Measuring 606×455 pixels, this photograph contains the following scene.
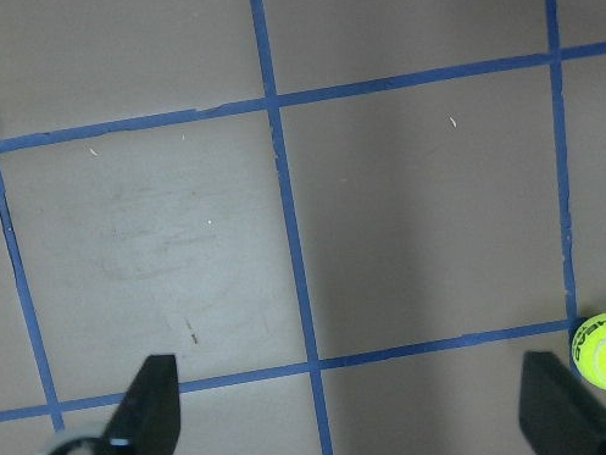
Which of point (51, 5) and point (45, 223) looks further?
point (45, 223)

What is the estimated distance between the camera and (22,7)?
46.3cm

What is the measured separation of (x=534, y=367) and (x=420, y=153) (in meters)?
0.374

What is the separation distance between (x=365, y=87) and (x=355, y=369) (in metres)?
0.255

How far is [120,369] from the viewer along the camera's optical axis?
52.4 centimetres

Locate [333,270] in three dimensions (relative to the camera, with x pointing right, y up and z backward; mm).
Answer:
(27, -38, -512)

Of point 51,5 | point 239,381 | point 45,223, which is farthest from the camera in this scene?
point 239,381

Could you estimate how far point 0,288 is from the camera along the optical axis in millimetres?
507

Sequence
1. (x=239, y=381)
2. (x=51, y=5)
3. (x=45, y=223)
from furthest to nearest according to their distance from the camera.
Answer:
(x=239, y=381), (x=45, y=223), (x=51, y=5)

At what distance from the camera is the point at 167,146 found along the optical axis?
0.487 metres

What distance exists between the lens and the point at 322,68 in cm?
47.8

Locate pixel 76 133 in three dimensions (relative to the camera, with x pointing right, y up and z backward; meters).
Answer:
(-0.192, 0.079, -0.483)

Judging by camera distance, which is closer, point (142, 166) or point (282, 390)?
point (142, 166)

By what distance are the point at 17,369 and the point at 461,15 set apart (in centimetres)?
49.9

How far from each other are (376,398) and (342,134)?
0.811 ft

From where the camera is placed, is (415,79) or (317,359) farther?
(317,359)

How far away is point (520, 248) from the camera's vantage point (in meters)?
0.512

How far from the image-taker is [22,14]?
0.464 meters

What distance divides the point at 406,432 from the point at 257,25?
1.294ft

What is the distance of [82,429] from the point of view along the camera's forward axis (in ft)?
1.755

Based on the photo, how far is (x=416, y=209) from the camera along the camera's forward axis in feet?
1.650

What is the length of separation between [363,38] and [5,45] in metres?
0.295

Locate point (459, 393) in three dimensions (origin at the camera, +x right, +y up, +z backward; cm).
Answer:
(14.7, -15.7, -53.8)
